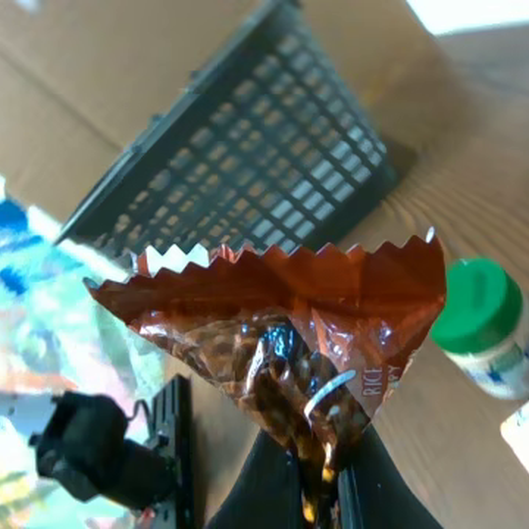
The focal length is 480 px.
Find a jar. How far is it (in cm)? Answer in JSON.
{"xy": [492, 332], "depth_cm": 29.3}
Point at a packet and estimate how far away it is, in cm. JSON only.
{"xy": [297, 325], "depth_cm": 8.6}
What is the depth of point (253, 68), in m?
0.524
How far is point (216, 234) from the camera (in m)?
0.607
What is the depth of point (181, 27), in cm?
84.7
